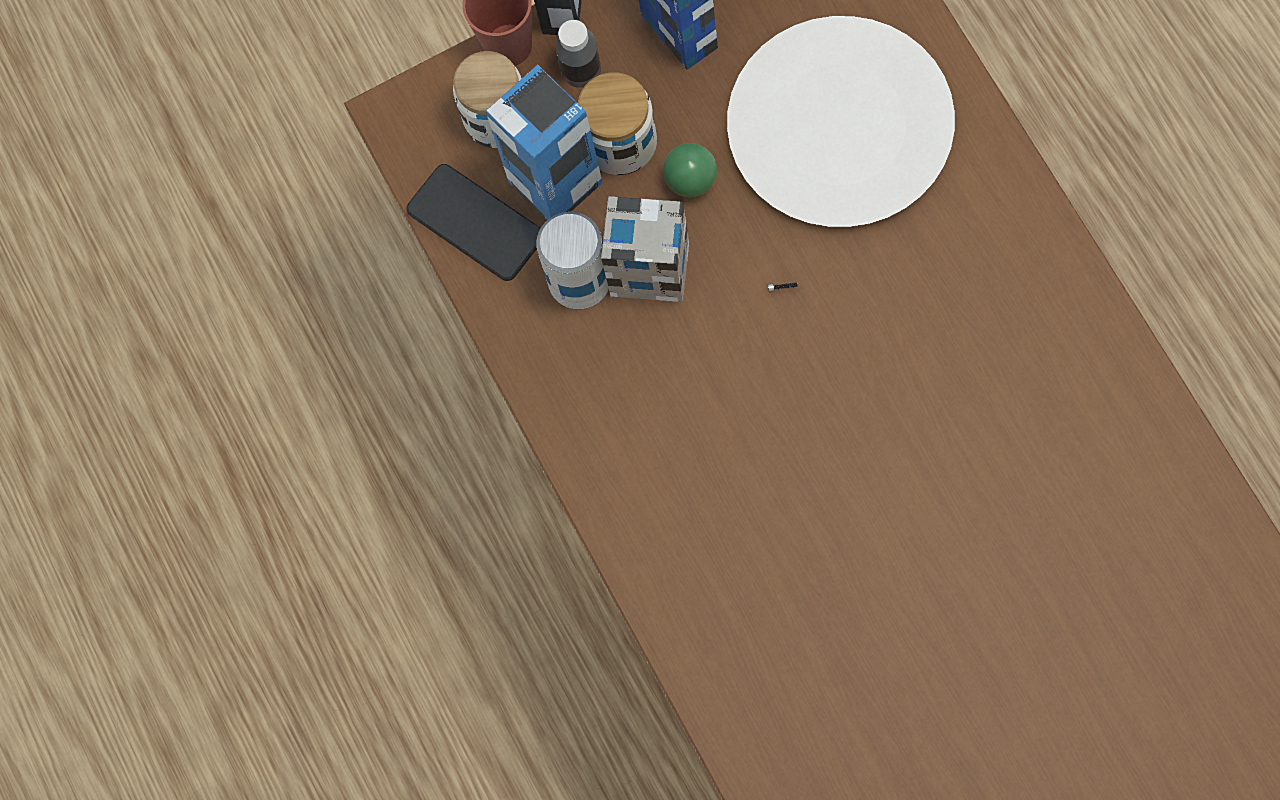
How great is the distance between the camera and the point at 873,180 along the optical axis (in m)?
2.82

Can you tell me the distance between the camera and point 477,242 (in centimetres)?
282.6

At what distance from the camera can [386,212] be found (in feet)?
11.53

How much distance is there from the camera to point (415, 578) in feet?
11.06

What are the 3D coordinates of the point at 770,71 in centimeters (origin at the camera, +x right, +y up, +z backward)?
(13.9, 34.9, -285.5)

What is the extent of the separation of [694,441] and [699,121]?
353 millimetres

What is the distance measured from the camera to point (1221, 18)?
3.51m

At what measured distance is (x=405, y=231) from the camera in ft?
11.50

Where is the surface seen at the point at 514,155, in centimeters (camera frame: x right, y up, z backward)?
(-12.7, 24.7, -271.5)

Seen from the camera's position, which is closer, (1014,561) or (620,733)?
(1014,561)

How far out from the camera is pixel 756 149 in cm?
283.1

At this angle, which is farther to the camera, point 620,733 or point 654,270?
point 620,733

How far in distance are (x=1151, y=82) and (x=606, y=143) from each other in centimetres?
101.9

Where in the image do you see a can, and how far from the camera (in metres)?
(572, 260), 2.692 metres

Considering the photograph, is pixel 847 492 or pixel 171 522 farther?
pixel 171 522

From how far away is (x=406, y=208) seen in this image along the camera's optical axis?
2.85m

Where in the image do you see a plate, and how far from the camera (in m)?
(840, 121), 2.841 m

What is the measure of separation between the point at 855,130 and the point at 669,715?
2.746 ft

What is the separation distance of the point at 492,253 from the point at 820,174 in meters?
0.35
